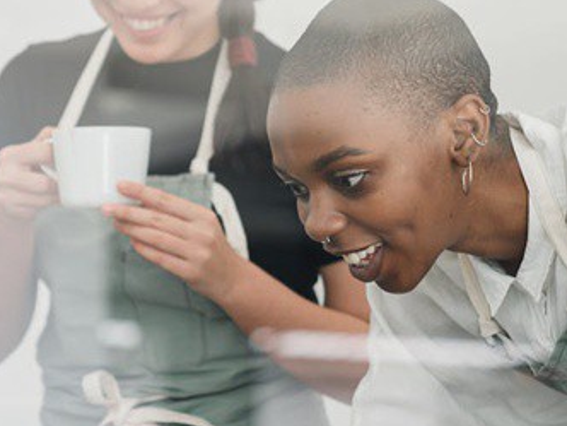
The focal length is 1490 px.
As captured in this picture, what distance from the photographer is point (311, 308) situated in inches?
60.6

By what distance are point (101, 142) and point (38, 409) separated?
0.28m

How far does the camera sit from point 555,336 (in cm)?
151

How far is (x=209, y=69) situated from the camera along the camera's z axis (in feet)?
5.12

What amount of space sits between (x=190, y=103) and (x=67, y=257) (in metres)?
0.20

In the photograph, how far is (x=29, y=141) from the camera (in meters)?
1.50

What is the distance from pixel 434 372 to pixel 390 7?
1.24 ft

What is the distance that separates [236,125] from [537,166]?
0.30 meters

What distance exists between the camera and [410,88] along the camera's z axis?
1.45 meters

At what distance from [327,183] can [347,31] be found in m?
0.16

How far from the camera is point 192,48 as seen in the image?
1.57 metres

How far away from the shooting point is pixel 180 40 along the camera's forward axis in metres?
1.56

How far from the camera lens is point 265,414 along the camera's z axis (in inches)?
60.6

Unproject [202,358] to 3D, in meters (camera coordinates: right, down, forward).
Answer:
(-0.08, 0.15, 1.53)

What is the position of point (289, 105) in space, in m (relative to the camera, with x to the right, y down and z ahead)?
(0.01, -0.11, 1.50)

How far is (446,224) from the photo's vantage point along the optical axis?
4.80 feet

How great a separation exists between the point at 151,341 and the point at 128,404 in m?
0.07

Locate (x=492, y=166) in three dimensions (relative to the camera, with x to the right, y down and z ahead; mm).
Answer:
(201, -45, 1459)
